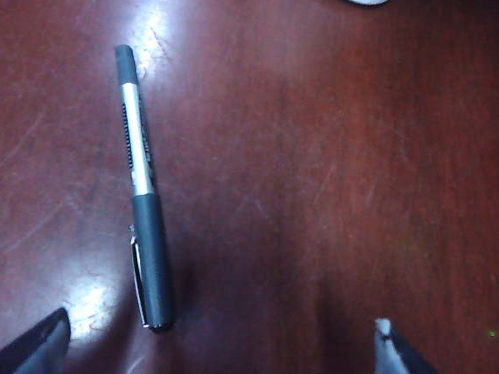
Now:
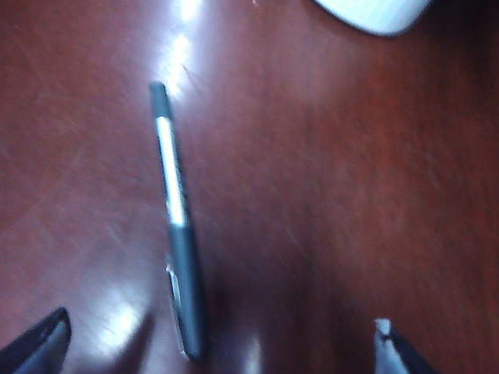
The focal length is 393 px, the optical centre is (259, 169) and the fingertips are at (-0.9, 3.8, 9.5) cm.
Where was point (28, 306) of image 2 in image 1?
out of view
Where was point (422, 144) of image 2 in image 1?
[395, 121]
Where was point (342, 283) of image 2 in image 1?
[310, 256]
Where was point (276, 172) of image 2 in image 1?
[247, 144]
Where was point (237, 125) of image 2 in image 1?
[209, 95]
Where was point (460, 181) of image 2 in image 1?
[430, 159]
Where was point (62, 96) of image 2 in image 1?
[19, 57]
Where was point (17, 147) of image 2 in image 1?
out of view
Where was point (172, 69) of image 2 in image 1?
[141, 33]
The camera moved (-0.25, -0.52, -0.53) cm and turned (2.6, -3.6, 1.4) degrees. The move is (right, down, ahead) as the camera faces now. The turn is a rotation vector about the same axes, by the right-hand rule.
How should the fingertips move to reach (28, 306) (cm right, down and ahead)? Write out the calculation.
In image 1: out of view, so can't triangulate
Estimated depth ≈ 17.5 cm
Right of the camera = (x - centre x) · depth / focal length = (28 - 259) · 17.5 / 393 = -10.3 cm
Down from the camera = (y - centre y) · depth / focal length = (306 - 169) · 17.5 / 393 = 6.1 cm
From the fingertips = (right, down, depth) - fingertips = (-10.3, 6.1, 17.5) - (-0.9, 3.8, 9.5) = (-9.4, 2.3, 8.0) cm
Between the fingers? no
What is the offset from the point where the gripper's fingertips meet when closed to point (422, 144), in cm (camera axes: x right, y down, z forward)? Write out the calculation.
In image 1: (395, 121)
Lens distortion: small
Without the rotation = (395, 121) rotated by (-2.6, 3.6, -1.4) degrees = (422, 134)
Disparity in y = 134 - 144 = -10 px
Pixels from centre = 134 - 169 = -35 px
Depth = (focal length · move down - pixels from centre · move ahead) / disparity = (393 · (-0.52) - (-35) · (-0.53)) / (-10) = (-204.36 - 18.55) / (-10) = -222.91 / (-10) = 22.3 cm
Right of the camera = (x - centre x) · depth / focal length = (422 - 259) · 22.3 / 393 = 9.2 cm
Down from the camera = (y - centre y) · depth / focal length = (144 - 169) · 22.3 / 393 = -1.4 cm
From the fingertips = (right, down, depth) - fingertips = (9.2, -1.4, 22.3) - (-0.9, 3.8, 9.5) = (10.1, -5.2, 12.8) cm
Between the fingers? no
